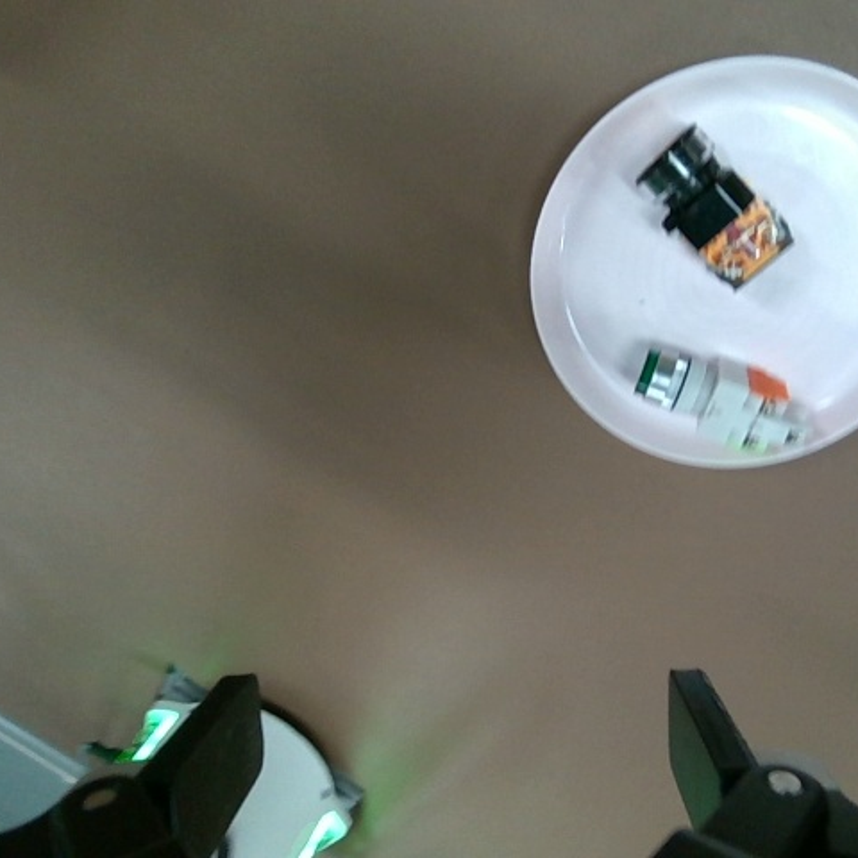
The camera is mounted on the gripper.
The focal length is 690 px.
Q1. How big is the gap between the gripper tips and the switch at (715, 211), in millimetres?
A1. 221 millimetres

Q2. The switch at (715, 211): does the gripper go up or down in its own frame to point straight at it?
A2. up

